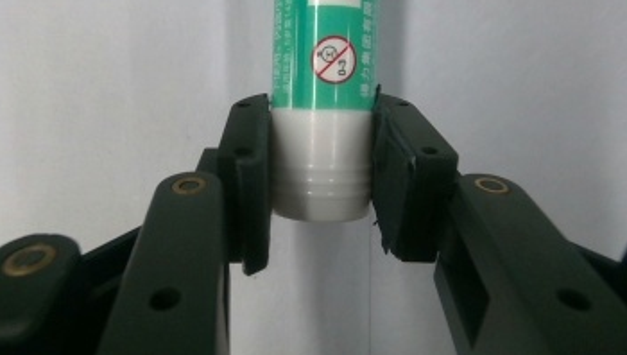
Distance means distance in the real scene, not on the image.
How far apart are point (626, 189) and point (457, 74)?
60 mm

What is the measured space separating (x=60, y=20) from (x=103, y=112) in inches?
1.51

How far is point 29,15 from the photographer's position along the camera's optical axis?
138 millimetres

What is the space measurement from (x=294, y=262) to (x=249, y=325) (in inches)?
1.11

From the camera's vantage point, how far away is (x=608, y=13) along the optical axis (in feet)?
0.384

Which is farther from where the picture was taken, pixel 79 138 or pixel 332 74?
pixel 79 138

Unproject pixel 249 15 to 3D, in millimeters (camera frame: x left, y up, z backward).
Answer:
(22, 55, -129)

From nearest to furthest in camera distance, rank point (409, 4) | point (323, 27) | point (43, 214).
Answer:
1. point (323, 27)
2. point (409, 4)
3. point (43, 214)

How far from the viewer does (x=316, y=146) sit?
81 mm

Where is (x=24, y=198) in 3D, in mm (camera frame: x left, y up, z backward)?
(112, -8, -144)

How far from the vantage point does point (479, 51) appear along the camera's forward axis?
0.122m

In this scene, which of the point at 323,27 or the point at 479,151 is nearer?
the point at 323,27

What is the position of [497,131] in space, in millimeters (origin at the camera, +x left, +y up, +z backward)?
(-57, 14, -123)

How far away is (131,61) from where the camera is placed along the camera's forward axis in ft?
0.444

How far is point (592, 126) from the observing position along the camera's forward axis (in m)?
0.120

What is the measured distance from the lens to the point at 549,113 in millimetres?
121

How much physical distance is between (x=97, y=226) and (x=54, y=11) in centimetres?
8.2

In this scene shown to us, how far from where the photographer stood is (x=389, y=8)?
124mm

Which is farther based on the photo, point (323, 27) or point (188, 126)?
point (188, 126)

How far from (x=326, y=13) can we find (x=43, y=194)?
0.429 feet

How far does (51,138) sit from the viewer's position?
14.1 cm

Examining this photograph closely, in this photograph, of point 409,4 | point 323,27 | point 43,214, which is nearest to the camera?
point 323,27

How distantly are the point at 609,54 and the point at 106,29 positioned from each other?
0.540 ft
